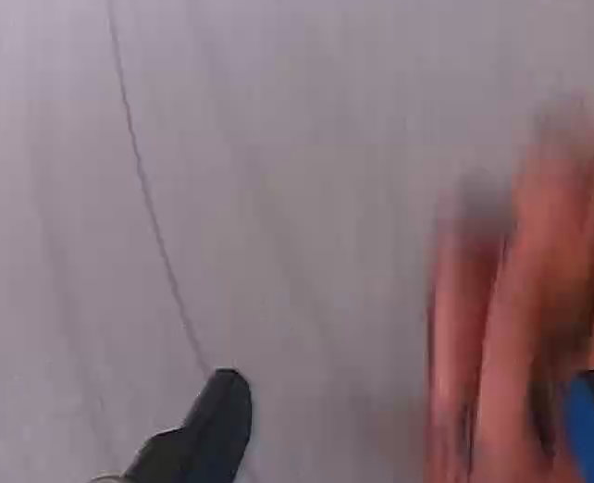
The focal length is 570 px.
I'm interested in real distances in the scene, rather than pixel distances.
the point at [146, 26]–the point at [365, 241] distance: 0.160 m
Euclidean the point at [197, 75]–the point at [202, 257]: 0.089 m
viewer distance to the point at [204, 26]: 0.256 m
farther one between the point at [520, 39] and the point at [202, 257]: The point at [520, 39]
